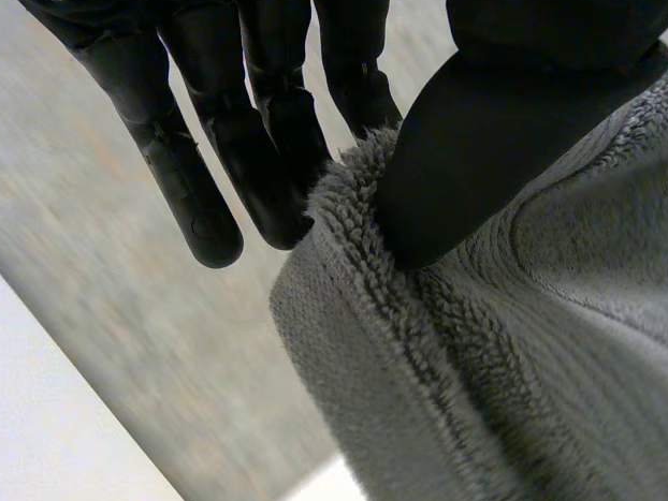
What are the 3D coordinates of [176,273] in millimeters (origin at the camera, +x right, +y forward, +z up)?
(-239, 641, -34)

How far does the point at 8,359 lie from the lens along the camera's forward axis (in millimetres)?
548

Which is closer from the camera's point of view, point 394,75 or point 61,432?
point 61,432

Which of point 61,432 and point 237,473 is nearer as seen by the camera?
point 61,432

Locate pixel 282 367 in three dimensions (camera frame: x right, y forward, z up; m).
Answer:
(-0.080, 0.659, -0.183)

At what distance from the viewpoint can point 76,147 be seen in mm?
621

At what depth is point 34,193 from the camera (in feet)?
2.017

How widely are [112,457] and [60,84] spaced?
21.16 inches

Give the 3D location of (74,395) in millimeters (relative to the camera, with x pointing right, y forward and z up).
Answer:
(-367, 591, -205)

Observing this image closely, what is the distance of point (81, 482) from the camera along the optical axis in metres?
0.513

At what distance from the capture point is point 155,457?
635 mm

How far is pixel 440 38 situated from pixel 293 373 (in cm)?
59.7

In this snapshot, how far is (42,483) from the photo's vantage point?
48.3 centimetres

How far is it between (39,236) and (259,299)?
0.334 meters

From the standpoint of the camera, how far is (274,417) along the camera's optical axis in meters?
0.655

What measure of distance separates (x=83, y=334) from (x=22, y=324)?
0.254ft

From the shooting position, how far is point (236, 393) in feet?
2.131

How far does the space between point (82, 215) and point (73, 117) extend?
144 millimetres

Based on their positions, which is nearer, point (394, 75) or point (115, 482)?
point (115, 482)

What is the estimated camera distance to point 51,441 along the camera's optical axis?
52.2 centimetres

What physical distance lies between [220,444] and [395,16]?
28.84 inches
